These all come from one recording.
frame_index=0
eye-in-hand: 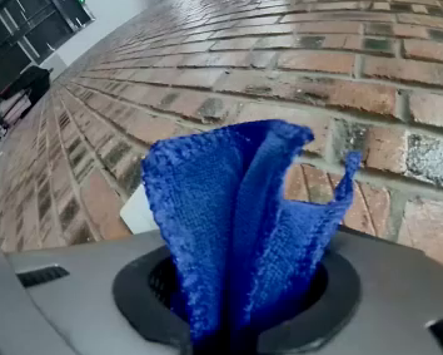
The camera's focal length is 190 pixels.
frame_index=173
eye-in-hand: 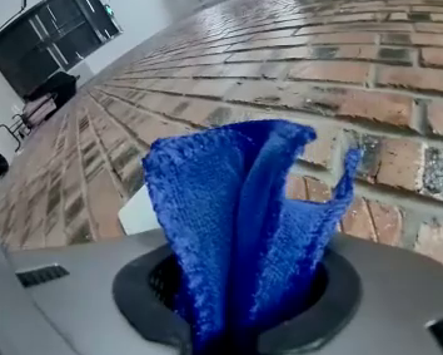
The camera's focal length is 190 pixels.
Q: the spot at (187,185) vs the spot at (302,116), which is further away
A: That would be the spot at (302,116).
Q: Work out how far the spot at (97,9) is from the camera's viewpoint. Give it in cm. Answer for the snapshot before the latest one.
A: Somewhere near 276.3 cm.
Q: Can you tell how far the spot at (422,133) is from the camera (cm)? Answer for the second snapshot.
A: Depth: 10.1 cm.
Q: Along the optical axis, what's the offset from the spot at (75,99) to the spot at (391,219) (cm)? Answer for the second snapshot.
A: Roughly -147.9 cm.
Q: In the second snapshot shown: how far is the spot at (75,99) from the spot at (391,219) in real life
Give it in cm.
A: Best guess: 227.7 cm.
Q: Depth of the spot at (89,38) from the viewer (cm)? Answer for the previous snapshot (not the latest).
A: Approximately 300.8 cm.
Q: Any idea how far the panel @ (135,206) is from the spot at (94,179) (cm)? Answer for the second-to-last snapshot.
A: Somewhere around 13.8 cm.
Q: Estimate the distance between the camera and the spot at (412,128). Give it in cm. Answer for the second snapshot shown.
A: The spot at (412,128) sits about 10.8 cm away.
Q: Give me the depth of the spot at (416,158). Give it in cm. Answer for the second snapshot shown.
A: 9.8 cm or so.
